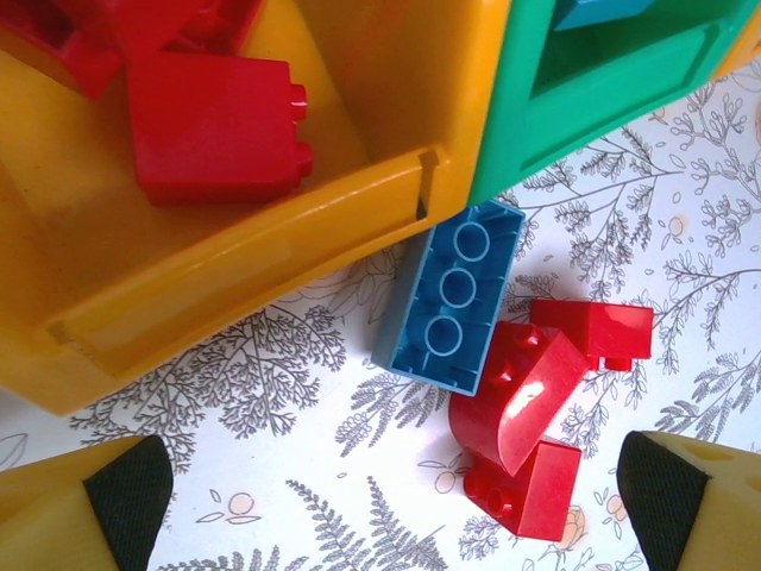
> After trading the spots of the block at (215,118) and the blue lego at (436,327), which way would the block at (215,118) have moved in the picture, left or right?
right
> If the block at (215,118) is the target, which direction of camera turn would worsen the aim, left or right?
right
